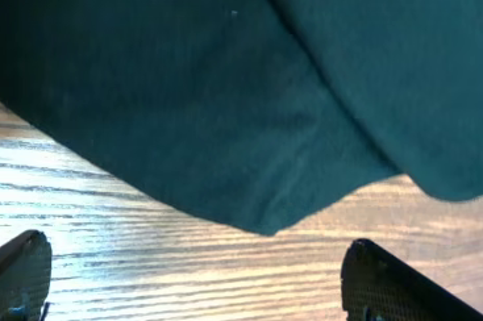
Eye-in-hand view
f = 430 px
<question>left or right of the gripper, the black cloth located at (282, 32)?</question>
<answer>Confirmed: right.</answer>
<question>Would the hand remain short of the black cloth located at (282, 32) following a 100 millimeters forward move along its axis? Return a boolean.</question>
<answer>False</answer>
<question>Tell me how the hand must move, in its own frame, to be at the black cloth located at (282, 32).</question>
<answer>You'd move 27 millimeters right, 32 millimeters up and 64 millimeters forward.</answer>
